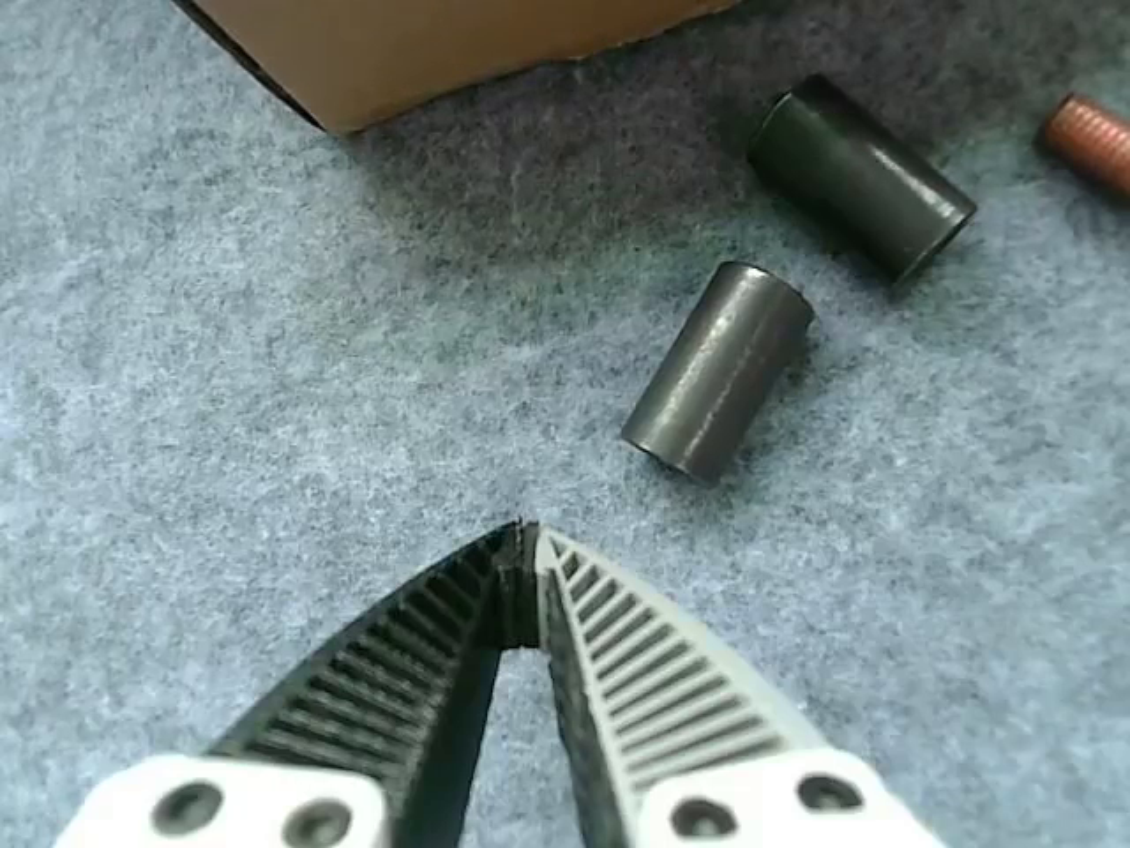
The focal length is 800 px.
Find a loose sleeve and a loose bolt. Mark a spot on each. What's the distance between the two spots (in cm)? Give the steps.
Loose sleeve: pixel (721, 368), depth ≈ 12.2 cm
Loose bolt: pixel (1088, 136), depth ≈ 12.1 cm
Offset across the image ≈ 6.6 cm
Depth offset = 12.2 − 12.1 = 0.1 cm
Total distance = √(offset across the image² + depth offset²) = √(6.6² + 0.1²) = 6.6 cm
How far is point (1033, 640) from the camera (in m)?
0.125
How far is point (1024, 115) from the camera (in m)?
0.128
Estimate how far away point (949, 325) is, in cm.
12.9
